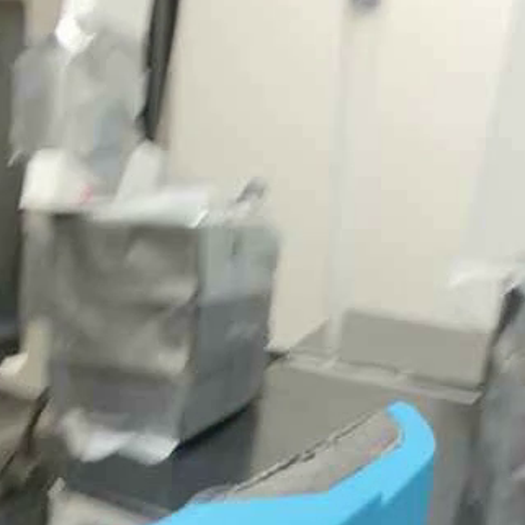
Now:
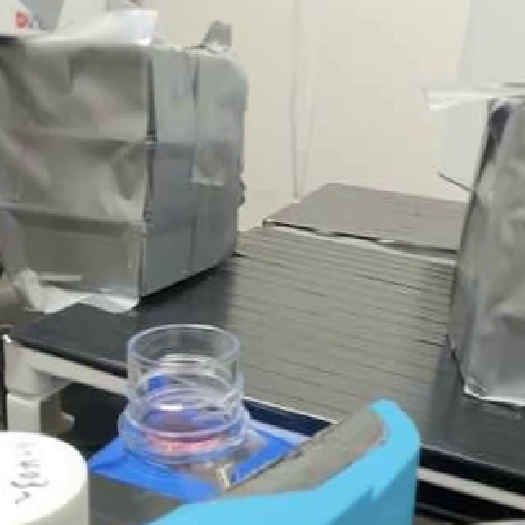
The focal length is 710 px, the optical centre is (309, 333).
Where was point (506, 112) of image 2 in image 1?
[521, 296]
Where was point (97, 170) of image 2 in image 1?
[146, 326]
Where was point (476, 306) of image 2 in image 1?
[496, 467]
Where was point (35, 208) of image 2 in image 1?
[85, 359]
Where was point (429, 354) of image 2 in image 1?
[450, 506]
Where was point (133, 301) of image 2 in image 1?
[168, 450]
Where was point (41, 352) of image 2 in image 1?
[87, 502]
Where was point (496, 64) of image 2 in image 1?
[505, 220]
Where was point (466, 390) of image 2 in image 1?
out of view
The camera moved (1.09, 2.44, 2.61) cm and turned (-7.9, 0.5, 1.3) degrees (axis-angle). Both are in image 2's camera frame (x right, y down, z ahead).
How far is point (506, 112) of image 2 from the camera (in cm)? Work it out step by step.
Match in image 1: (521, 296)
Lens distortion: small
With the camera's turn undone = (521, 296) rotated by (7.9, -0.5, -1.3) degrees = (516, 192)
Disparity in y = 192 - 112 = 80 px
Pixels from centre = 192 - 333 = -141 px
Depth = (focal length * move down - pixels from centre * move ahead) / disparity = (710 * 2.44 - (-141) * 2.61) / 80 = (1732.4 - (-368.01)) / 80 = 2100.41 / 80 = 26.3 cm
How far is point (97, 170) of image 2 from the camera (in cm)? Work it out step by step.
Match in image 1: (146, 326)
Lens distortion: small
With the camera's turn undone = (146, 326) rotated by (7.9, -0.5, -1.3) degrees = (136, 231)
Disparity in y = 231 - 170 = 61 px
Pixels from centre = 231 - 333 = -102 px
Depth = (focal length * move down - pixels from centre * move ahead) / disparity = (710 * 2.44 - (-102) * 2.61) / 61 = (1732.4 - (-266.22)) / 61 = 1998.62 / 61 = 32.8 cm
